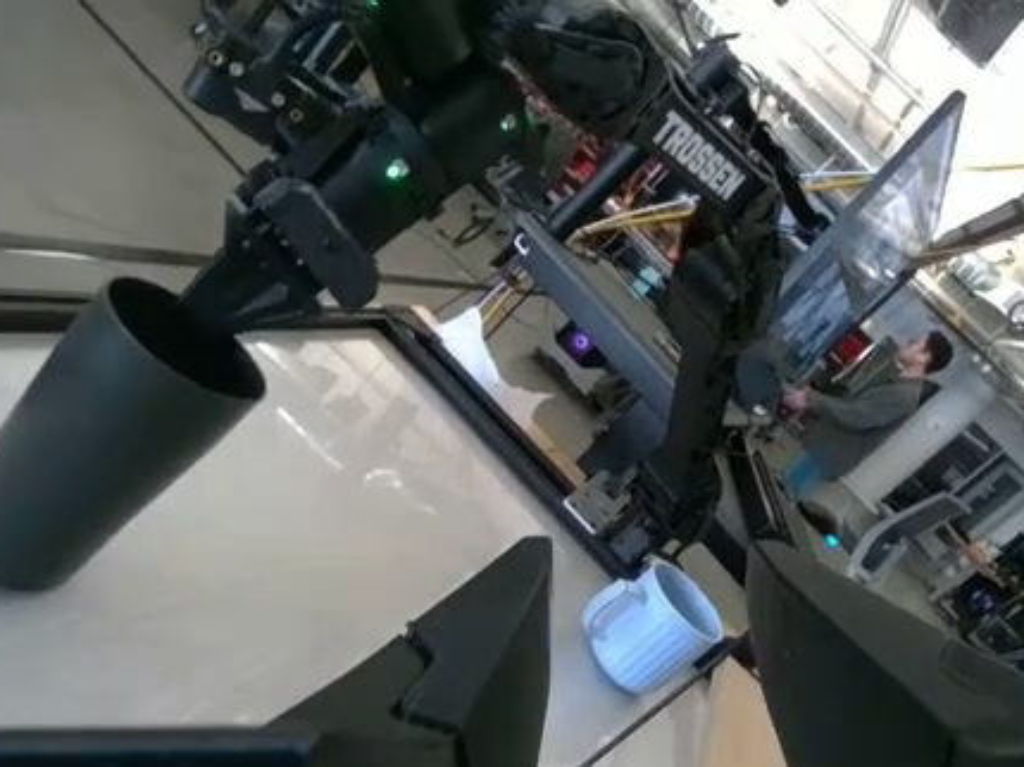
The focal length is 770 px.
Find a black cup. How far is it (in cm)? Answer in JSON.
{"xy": [144, 389], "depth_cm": 29.8}
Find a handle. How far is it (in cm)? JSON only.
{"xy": [627, 594], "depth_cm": 65.1}
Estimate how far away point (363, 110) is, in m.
0.346
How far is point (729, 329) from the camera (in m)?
0.603
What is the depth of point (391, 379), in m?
0.783
